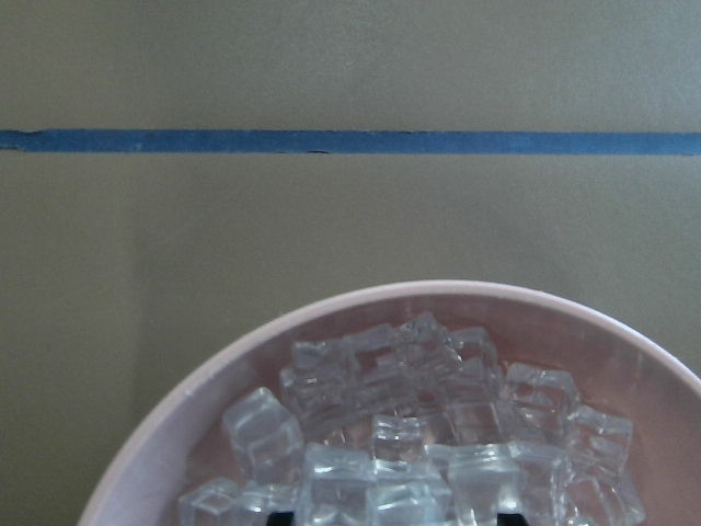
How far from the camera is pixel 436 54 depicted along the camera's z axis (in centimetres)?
22.6

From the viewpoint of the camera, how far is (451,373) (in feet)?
0.609

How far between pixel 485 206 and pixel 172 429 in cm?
15.9

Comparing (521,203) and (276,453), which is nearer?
(276,453)

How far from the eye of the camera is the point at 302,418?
0.599 ft

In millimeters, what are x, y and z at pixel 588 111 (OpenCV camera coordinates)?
(108, -69, 231)

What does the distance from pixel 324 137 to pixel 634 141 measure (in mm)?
143

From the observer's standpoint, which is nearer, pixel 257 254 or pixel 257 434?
pixel 257 434

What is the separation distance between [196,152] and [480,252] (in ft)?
0.438

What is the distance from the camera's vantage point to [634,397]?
0.161m

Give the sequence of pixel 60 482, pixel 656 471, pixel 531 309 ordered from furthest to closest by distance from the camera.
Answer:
pixel 60 482, pixel 656 471, pixel 531 309

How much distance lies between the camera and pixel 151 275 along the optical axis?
0.221 meters

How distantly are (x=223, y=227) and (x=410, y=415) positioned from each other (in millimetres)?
111

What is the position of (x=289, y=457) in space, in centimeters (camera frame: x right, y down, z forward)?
(-2.2, 6.9, 17.9)

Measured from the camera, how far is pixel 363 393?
0.607 ft

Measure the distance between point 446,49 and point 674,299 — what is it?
0.512 feet

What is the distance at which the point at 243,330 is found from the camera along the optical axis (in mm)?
223

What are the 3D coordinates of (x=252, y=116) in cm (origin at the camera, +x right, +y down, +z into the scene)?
(-4.4, -6.3, 22.2)

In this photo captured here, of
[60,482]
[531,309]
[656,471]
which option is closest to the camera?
[531,309]

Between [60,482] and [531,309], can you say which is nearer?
[531,309]

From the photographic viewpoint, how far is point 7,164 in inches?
8.50

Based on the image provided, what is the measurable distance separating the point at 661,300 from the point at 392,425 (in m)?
0.143

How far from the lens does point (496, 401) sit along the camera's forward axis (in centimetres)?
18.9
